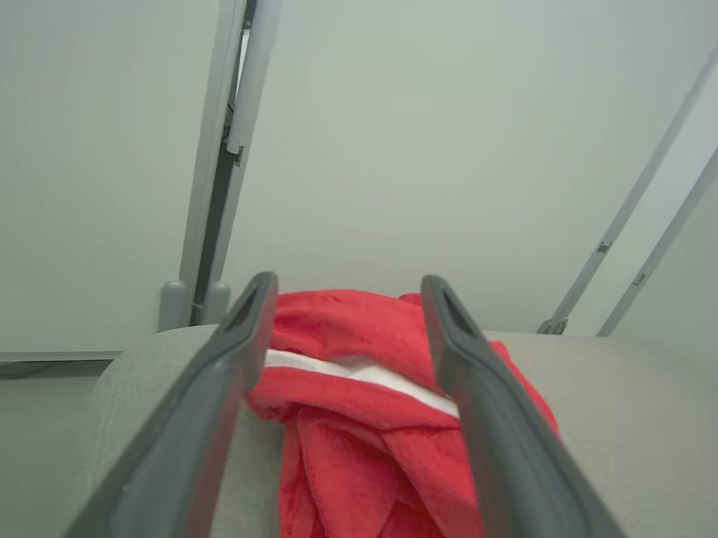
[INFO] less depth (the spot at pixel <199, 244> vs the spot at pixel <549, 185>): The spot at pixel <199, 244>
[INFO] more distant of the spot at pixel <108, 47> / the spot at pixel <462, 481>: The spot at pixel <108, 47>
[INFO] the spot at pixel <550, 131> to the spot at pixel <199, 244> straight line: 77.1 cm
[INFO] the spot at pixel <13, 135> distance from the spot at pixel <549, 185>: 101.8 cm
[INFO] farther from lens, the spot at pixel <13, 135> or the spot at pixel <550, 131>: The spot at pixel <550, 131>
